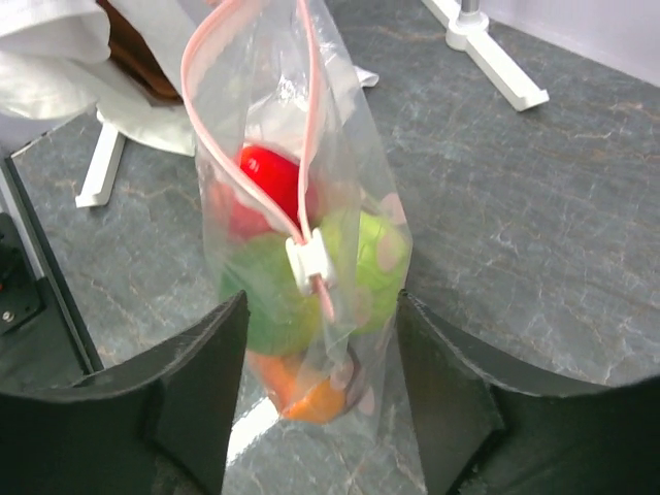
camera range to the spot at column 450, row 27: 0.578 m
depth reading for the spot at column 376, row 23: 0.655 m
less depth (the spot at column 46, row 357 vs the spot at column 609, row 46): the spot at column 46, row 357
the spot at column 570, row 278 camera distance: 0.386 m
